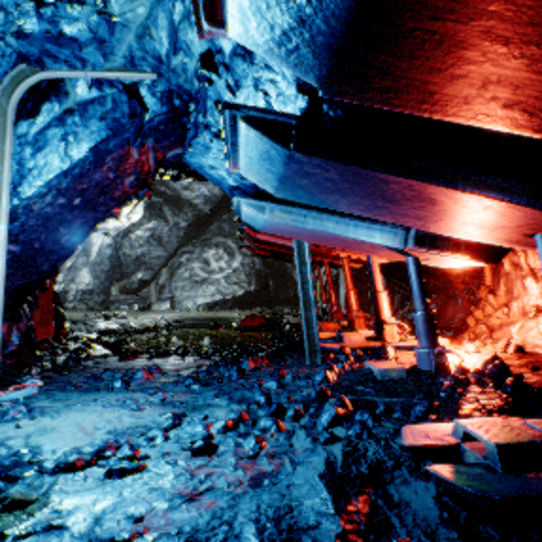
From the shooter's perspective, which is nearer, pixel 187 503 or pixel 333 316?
pixel 187 503

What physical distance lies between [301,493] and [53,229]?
5.60m

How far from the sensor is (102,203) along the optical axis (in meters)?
8.37

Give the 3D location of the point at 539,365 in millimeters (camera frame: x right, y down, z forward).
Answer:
(3376, 1196, 7243)

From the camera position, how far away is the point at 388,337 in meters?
9.62

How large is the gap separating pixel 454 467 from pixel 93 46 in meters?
5.54

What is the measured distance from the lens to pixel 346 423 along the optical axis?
5.48 metres

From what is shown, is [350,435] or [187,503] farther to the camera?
[350,435]

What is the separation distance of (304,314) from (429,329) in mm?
1807

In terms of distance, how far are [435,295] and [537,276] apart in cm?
519

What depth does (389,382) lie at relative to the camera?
675 cm

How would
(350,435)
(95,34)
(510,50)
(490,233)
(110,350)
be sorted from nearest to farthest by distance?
1. (510,50)
2. (490,233)
3. (350,435)
4. (95,34)
5. (110,350)

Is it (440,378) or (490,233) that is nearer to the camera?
(490,233)

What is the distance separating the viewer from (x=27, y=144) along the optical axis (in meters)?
7.18

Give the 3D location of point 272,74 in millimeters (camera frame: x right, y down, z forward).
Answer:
(26, -1121, 3574)

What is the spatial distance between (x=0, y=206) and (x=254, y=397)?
3448mm

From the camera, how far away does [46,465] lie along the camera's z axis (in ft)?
15.6

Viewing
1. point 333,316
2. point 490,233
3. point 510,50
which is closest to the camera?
point 510,50

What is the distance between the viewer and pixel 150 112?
7.68 meters

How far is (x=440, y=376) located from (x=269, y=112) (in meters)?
4.40

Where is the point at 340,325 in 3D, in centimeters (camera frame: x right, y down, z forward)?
(161, 126, 1346)

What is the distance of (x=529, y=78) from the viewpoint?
1445 millimetres

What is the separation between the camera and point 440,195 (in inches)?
134
